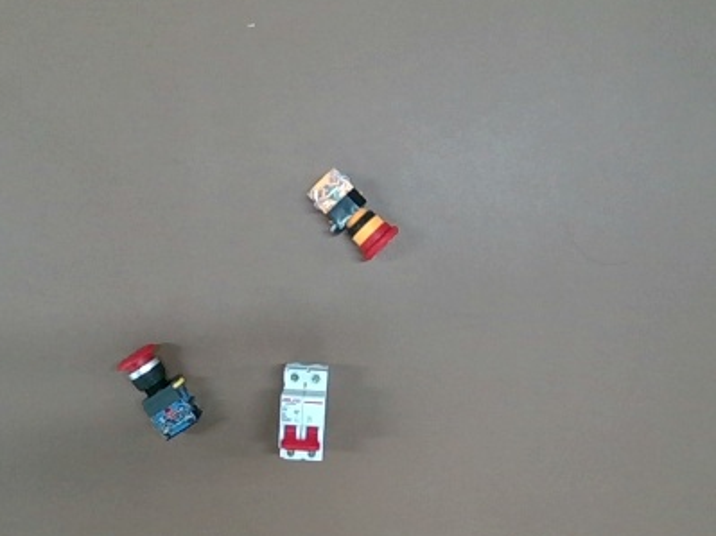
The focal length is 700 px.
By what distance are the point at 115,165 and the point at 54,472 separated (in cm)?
28.0

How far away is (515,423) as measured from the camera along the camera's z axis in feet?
2.02

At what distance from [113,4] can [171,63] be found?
0.07 m

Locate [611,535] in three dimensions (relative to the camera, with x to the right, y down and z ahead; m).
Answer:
(0.231, 0.244, 0.622)

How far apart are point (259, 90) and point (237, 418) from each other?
28.6cm

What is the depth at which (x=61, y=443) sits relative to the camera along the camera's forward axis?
610 mm

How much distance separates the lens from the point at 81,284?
602 millimetres

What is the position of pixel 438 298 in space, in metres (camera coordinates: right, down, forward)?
(0.070, 0.027, 0.608)

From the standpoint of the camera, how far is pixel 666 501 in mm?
621

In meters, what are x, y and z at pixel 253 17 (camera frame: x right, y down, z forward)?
(-0.088, -0.211, 0.593)

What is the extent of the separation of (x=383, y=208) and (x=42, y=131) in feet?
0.98

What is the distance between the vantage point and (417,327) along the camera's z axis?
1.998 feet

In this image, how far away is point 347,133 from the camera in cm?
59.9

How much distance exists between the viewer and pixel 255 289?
1.985 ft

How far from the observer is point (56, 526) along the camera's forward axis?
0.61 m

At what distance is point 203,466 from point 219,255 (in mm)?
191

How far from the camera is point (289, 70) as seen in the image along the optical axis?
23.45 inches

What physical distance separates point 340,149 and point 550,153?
180 mm
